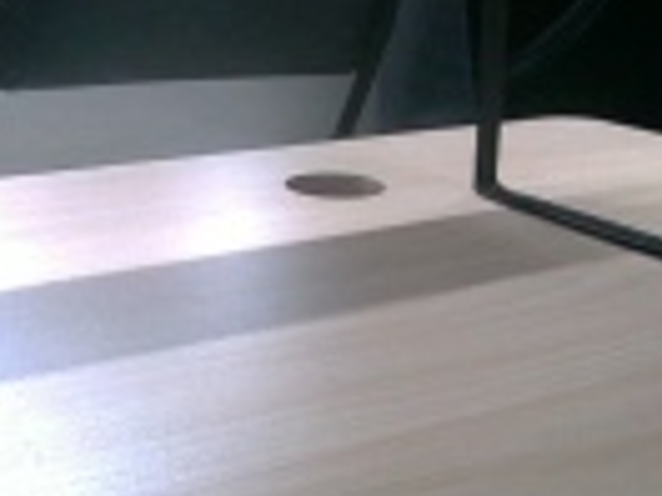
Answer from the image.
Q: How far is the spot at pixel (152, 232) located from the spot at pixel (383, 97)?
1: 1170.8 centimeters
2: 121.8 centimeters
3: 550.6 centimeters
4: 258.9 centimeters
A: 2
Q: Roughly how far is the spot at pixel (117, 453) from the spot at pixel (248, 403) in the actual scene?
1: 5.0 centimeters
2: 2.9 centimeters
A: 1
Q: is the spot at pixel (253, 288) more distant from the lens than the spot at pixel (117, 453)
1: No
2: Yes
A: 2
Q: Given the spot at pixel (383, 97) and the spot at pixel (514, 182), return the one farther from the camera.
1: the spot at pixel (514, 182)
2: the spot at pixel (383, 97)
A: 2
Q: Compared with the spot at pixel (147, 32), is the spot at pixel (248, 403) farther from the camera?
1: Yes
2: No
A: 2
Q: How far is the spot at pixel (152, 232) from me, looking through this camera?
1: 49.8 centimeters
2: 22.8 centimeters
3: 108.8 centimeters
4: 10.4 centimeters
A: 1
